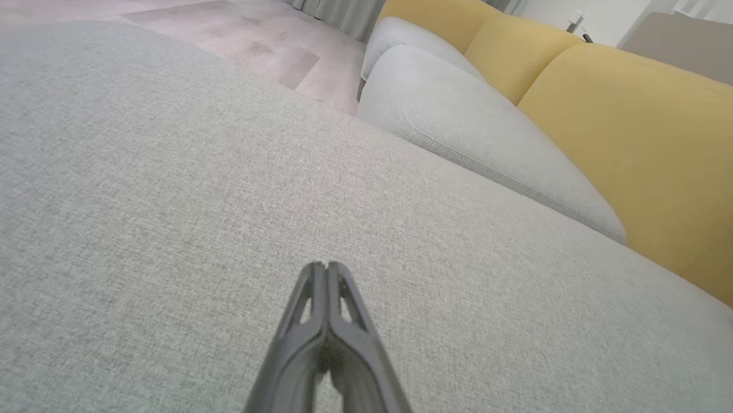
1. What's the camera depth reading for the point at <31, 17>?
109.9 centimetres.
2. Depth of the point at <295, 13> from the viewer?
317.5 centimetres.
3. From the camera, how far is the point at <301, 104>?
40.1 centimetres.
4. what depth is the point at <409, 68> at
113.8 centimetres.
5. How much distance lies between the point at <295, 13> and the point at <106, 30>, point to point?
316.0 centimetres.
